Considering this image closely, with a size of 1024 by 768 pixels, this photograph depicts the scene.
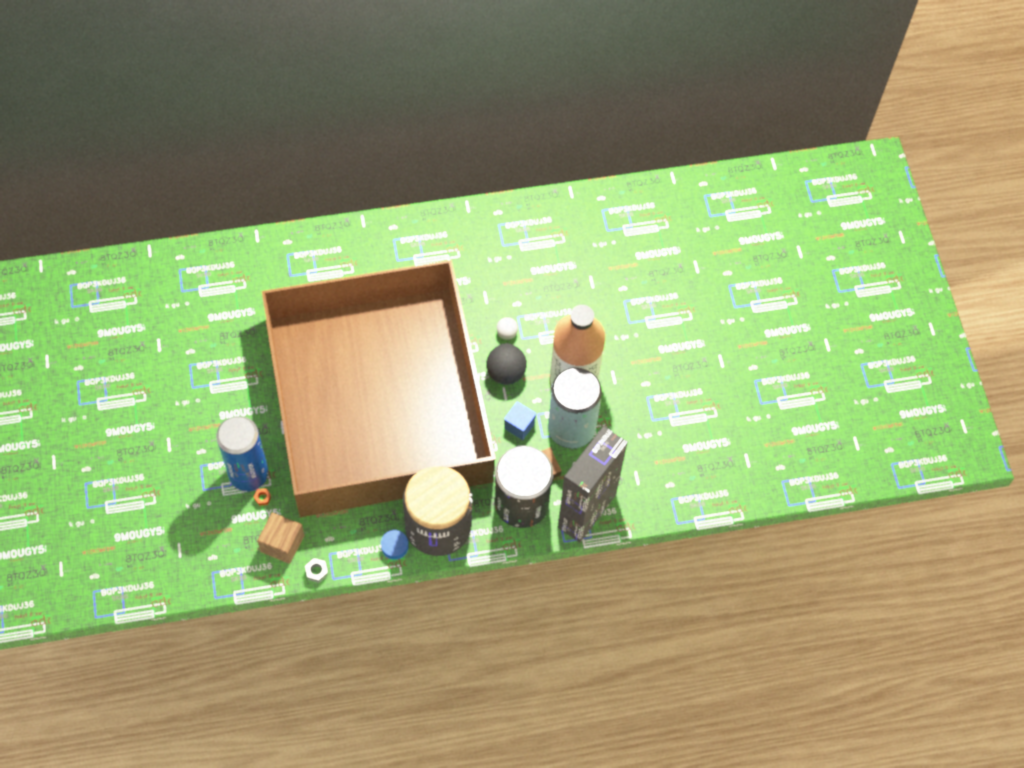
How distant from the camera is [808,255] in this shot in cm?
241.9

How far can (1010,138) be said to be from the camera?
3.553m

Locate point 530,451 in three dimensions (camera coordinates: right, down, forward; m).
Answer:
(0.024, 0.087, 2.151)

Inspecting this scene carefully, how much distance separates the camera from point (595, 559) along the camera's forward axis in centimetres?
311.1

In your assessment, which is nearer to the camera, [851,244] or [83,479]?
[83,479]

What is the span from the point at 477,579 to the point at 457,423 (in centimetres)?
86.1

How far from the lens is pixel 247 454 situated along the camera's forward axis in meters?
2.129

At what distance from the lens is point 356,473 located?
2247mm

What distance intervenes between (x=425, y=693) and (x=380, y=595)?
203 millimetres

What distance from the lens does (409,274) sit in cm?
231.4

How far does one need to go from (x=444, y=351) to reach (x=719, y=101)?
590 millimetres

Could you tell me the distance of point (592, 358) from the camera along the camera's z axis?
2.192 meters

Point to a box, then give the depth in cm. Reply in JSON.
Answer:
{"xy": [591, 484], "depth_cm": 206.2}

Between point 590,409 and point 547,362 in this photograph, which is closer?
point 590,409

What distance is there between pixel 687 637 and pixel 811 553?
29.1 cm

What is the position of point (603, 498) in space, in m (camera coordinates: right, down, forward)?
(0.119, 0.149, 2.173)

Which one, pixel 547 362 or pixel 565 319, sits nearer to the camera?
pixel 565 319

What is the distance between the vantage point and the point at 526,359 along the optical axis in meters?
2.295
